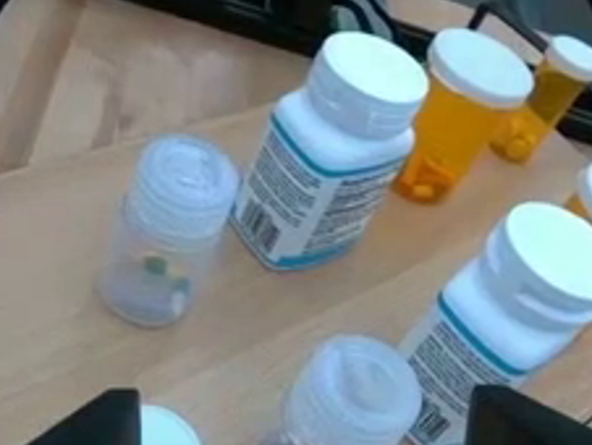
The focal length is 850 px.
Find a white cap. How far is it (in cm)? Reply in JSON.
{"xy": [475, 64], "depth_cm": 34.2}
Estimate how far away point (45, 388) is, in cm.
25.7
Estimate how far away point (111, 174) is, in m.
0.33
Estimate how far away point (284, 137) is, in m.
0.29
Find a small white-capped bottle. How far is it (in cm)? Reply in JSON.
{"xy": [354, 399], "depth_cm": 21.7}
